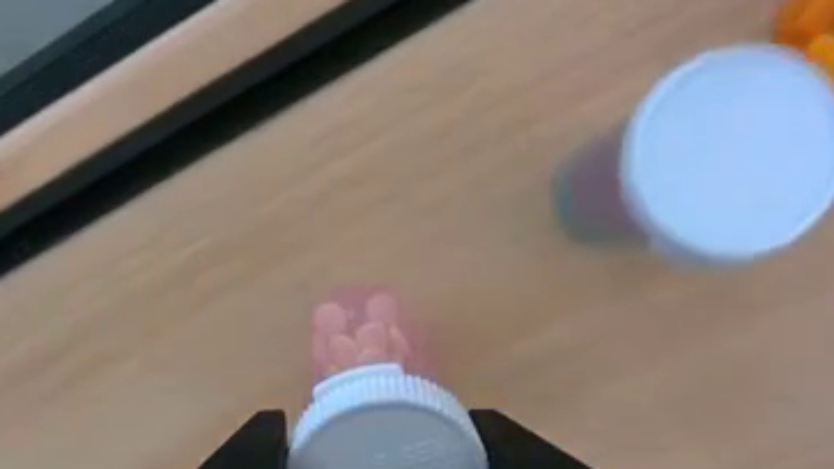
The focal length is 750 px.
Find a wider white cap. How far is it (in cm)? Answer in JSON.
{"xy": [738, 141], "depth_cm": 9.4}
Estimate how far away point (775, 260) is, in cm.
15.3
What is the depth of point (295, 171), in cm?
16.3
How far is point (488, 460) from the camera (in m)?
0.09
